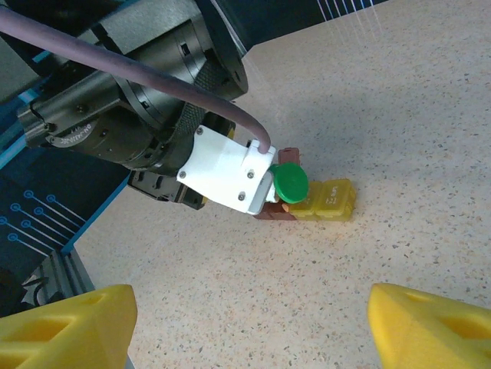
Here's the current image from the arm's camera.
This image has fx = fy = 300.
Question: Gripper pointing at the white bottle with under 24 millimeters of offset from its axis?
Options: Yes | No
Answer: No

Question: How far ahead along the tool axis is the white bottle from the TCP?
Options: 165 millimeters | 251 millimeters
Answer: 165 millimeters

